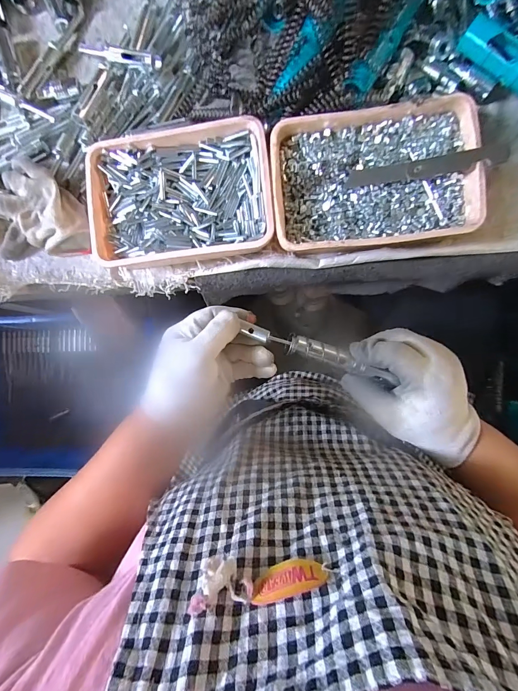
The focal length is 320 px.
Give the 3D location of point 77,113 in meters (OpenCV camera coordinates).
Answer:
(-0.214, -0.273, 0.372)

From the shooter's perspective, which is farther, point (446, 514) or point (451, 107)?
point (451, 107)

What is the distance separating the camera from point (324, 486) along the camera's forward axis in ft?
0.748

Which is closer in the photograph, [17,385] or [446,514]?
[446,514]

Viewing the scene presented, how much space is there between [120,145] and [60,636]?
1.377 ft

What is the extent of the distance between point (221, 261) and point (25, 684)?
1.138 feet

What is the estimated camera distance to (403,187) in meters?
0.331

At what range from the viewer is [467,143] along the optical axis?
314mm

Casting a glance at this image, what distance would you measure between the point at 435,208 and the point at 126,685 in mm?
423

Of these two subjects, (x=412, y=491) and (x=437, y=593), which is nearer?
(x=437, y=593)

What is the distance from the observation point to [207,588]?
0.163 metres

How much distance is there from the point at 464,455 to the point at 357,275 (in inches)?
8.19

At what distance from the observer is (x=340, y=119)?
0.327m

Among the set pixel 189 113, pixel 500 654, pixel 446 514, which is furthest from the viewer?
pixel 189 113

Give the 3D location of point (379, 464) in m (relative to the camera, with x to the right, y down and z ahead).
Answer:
(0.096, 0.095, 0.252)

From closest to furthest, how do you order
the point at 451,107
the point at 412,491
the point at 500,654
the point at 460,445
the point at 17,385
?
the point at 500,654, the point at 412,491, the point at 460,445, the point at 451,107, the point at 17,385

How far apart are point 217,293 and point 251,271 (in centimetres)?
7.8

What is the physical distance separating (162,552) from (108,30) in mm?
576

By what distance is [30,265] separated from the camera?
39.4 cm

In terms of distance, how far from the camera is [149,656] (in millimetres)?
148

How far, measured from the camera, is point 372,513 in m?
0.197

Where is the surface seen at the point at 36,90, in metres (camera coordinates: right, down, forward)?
(-0.277, -0.316, 0.392)

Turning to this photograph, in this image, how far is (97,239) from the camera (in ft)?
1.147
